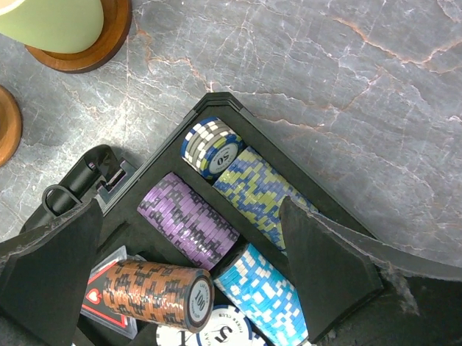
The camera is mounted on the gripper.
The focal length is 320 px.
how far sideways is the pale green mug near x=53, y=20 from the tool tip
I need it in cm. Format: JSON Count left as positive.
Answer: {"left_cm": 9.5}
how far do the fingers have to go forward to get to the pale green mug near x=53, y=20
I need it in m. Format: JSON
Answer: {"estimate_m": 0.136}
